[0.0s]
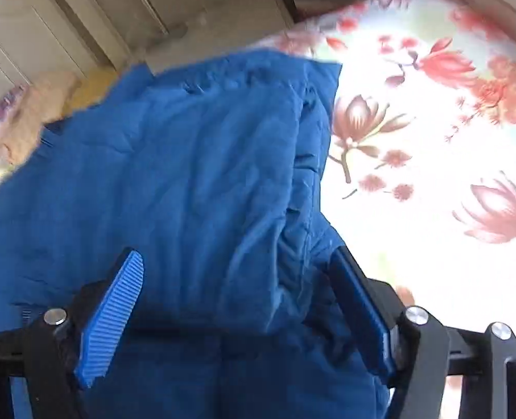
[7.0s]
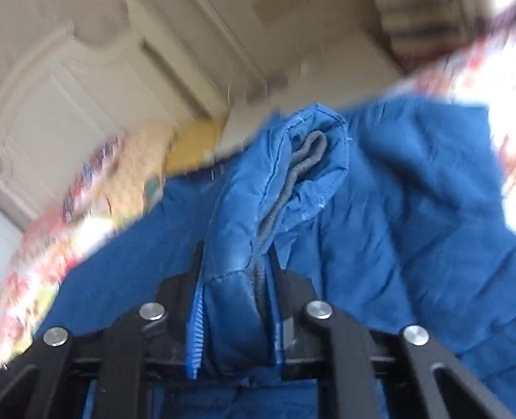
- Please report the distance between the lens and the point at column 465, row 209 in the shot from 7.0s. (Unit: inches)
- 5.6 inches
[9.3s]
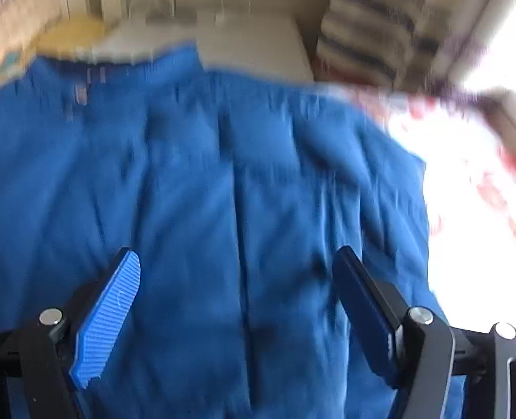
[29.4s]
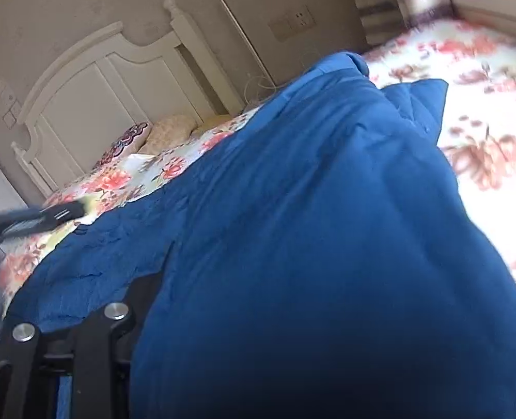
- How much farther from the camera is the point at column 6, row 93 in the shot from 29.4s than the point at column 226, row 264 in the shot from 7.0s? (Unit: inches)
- 50.1 inches
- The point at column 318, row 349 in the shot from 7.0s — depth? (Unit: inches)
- 2.8 inches
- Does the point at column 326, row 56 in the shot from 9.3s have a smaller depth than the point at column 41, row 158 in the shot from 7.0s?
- Yes
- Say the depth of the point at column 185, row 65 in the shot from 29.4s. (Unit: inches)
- 46.5 inches
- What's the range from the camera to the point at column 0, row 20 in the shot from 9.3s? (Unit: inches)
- 21.2 inches
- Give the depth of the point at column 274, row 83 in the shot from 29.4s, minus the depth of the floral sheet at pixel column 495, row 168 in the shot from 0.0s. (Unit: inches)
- 41.1 inches
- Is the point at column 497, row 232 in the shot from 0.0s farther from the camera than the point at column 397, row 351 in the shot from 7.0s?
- Yes
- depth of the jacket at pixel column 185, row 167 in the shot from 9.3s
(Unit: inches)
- 6.2 inches
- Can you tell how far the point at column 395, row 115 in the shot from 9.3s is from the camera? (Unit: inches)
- 11.4 inches
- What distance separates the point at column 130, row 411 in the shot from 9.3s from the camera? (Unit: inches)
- 3.5 inches
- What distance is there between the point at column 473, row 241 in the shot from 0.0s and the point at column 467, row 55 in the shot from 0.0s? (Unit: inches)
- 6.3 inches
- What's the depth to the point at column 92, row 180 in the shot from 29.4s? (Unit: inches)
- 27.0 inches
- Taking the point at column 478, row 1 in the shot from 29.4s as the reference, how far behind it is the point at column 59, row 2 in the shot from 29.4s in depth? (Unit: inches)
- 28.8 inches
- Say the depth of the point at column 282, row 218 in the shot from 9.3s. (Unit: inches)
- 5.6 inches
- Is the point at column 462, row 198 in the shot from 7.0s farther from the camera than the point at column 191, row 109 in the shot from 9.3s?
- No
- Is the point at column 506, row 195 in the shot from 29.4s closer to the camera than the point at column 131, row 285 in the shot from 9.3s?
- No
